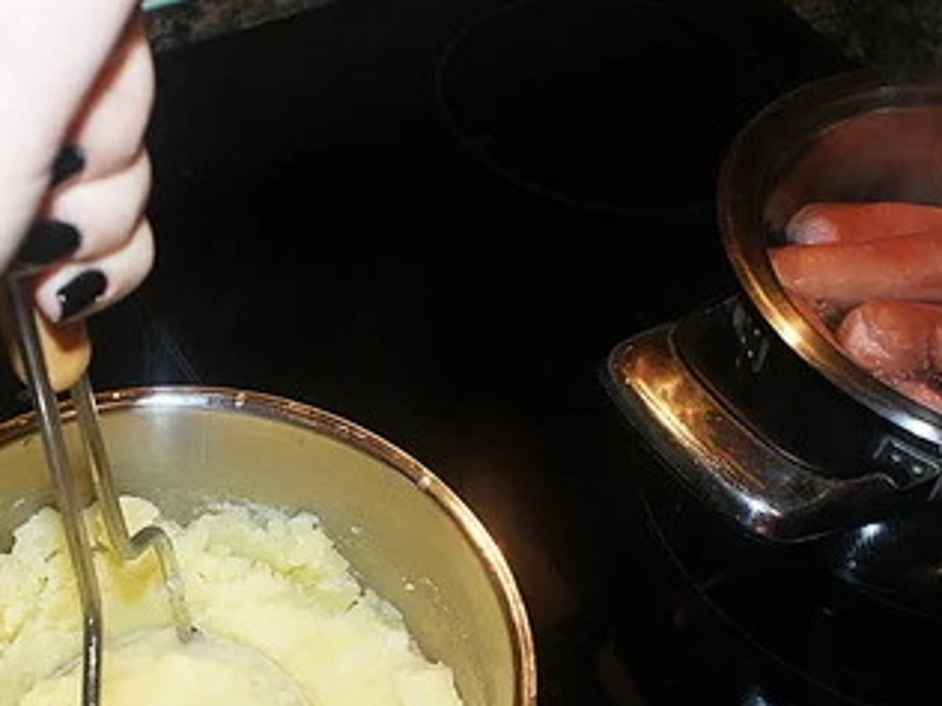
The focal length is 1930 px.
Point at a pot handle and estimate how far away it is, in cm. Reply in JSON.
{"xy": [743, 451], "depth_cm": 53.2}
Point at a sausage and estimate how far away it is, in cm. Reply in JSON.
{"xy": [916, 266], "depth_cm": 59.3}
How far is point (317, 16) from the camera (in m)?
0.750
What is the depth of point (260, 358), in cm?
63.4
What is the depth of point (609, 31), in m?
0.754
